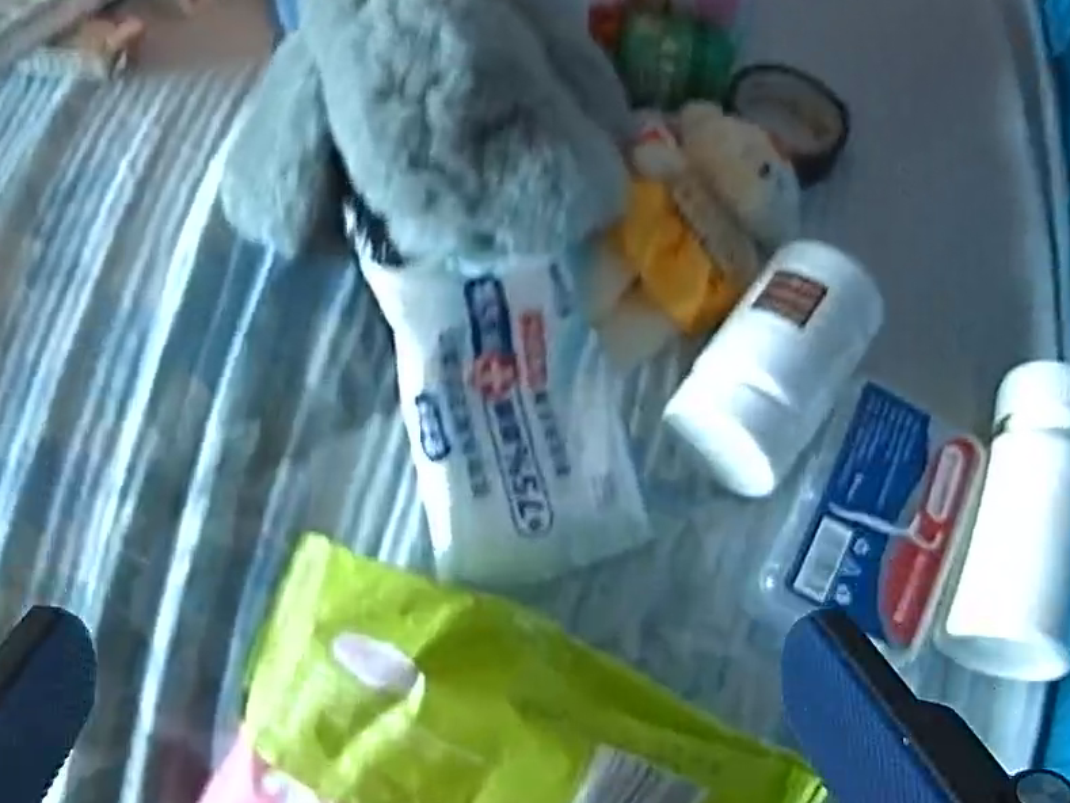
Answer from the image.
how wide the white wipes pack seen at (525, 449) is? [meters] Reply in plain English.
To grasp the white wipes pack seen at (525, 449), the gripper must open about 0.067 meters.
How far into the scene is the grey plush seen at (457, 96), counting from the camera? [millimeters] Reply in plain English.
The grey plush seen at (457, 96) sits 218 millimeters from the camera.
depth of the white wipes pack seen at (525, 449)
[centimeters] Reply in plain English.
In camera coordinates, the white wipes pack seen at (525, 449) has a depth of 24.9 centimeters.
